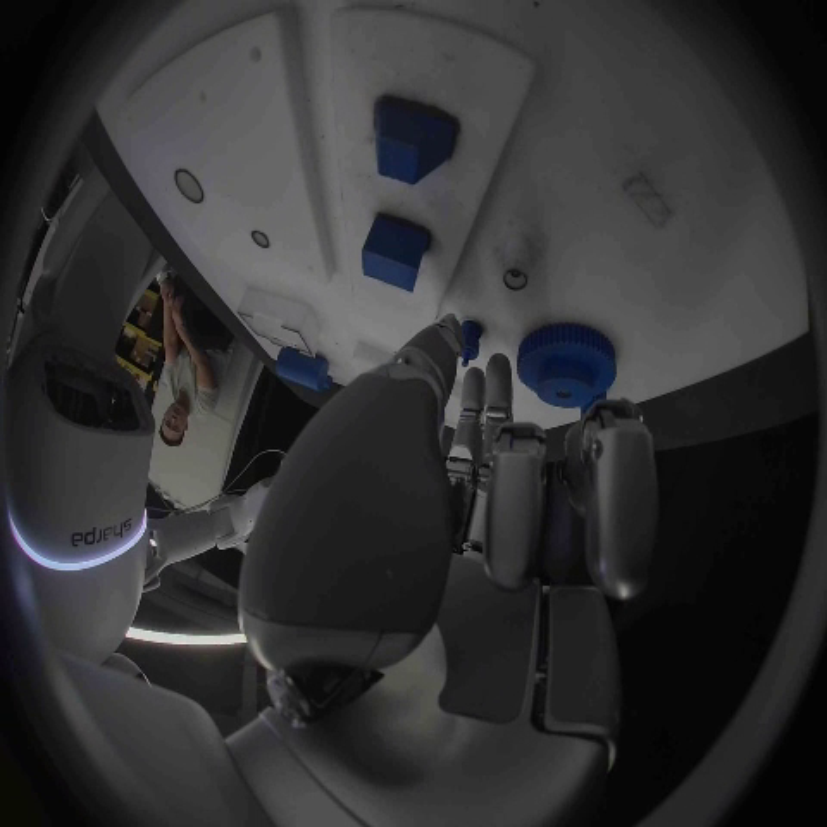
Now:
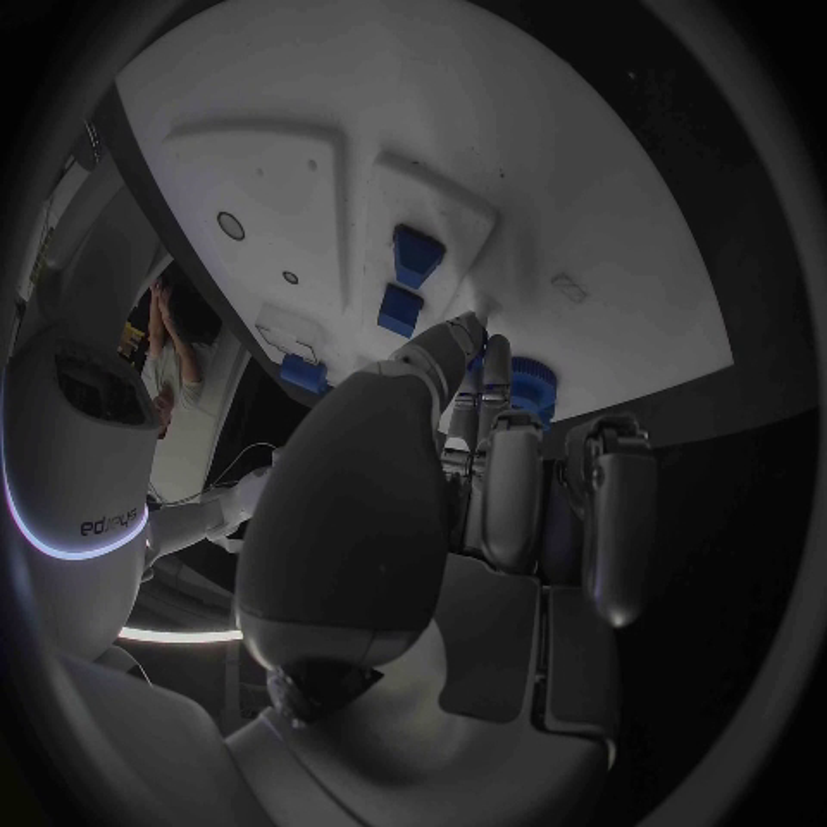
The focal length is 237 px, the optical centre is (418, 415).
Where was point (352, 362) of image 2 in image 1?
[352, 350]
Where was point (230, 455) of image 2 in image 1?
[243, 462]
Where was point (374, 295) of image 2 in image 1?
[361, 238]
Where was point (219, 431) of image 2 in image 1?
[236, 437]
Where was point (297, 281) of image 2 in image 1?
[268, 243]
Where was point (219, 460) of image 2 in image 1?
[236, 466]
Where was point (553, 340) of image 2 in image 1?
[619, 292]
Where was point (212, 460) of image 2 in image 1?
[229, 466]
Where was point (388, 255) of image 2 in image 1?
[370, 159]
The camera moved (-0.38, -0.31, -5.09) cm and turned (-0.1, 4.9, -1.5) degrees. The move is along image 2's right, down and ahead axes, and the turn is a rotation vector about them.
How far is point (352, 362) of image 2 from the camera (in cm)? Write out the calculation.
In image 1: (352, 350)
Lens distortion: too large to triangulate
Depth by eye ≈ 26.9 cm
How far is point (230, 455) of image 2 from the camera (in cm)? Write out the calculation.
In image 1: (243, 462)
Lens distortion: too large to triangulate
Depth by eye ≈ 129.5 cm
